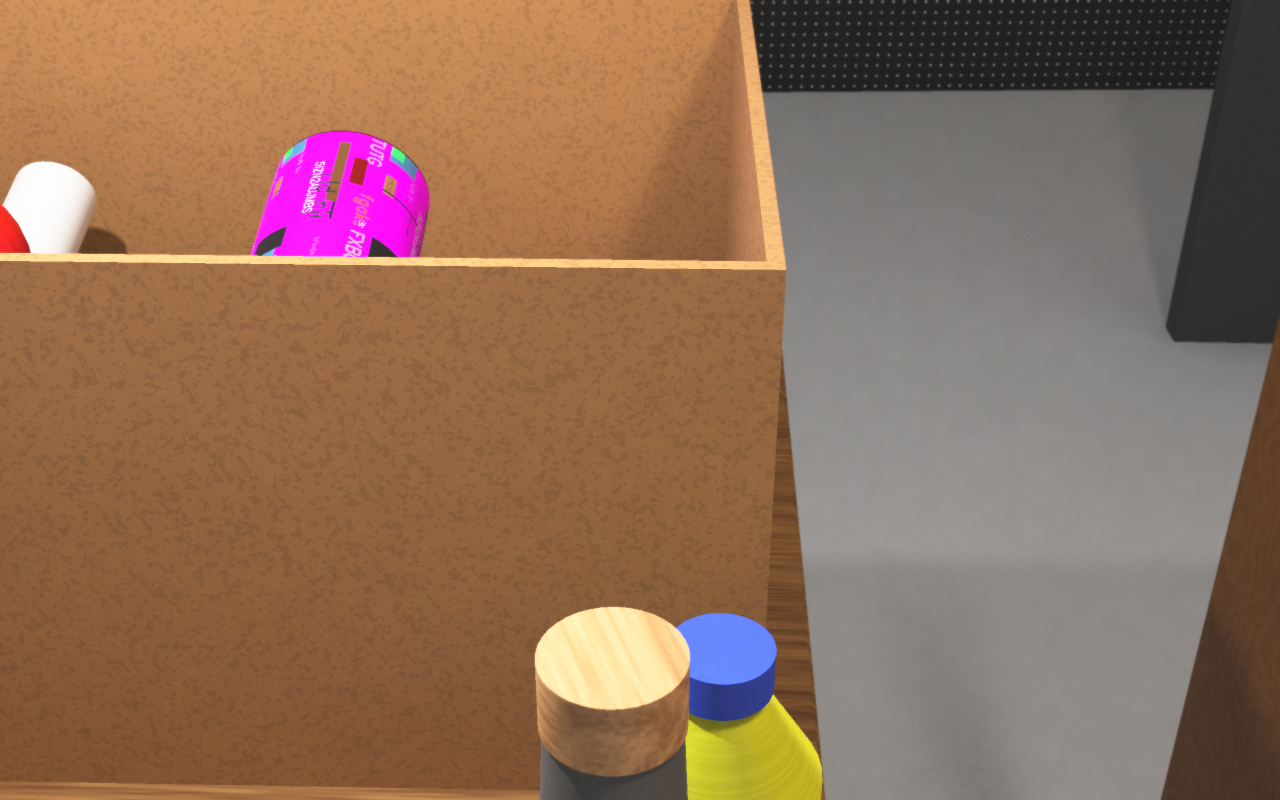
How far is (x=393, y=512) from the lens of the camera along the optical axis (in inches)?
20.27

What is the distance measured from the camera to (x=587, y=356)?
48.2 centimetres

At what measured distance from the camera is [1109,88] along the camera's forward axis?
3.507 meters

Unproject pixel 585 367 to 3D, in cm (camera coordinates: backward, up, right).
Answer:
(-48.4, 1.0, -1.7)

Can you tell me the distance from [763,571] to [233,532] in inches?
7.13

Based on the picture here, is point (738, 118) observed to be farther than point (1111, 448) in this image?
No

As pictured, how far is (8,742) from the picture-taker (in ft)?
1.880

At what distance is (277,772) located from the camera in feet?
1.896

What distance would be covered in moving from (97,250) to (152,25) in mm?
128

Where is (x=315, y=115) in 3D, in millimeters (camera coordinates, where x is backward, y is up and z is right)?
(-753, 140, -160)

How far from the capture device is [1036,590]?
6.329ft

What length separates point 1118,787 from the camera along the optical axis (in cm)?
163.9

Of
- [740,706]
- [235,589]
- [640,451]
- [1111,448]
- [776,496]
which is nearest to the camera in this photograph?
[740,706]

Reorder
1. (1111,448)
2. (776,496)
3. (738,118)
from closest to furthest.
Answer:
1. (738,118)
2. (776,496)
3. (1111,448)

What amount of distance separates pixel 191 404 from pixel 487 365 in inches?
3.85

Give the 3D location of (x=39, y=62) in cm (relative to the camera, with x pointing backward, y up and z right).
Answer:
(-74.2, 16.4, -29.1)

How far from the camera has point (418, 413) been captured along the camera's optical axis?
0.494 meters

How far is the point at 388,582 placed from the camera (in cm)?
53.0

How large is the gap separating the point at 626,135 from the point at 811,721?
30.5 cm

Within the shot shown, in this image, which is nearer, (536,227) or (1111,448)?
(536,227)

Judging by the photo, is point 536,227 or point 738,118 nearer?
point 738,118

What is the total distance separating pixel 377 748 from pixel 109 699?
0.099 metres

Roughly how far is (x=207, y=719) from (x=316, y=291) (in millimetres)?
187
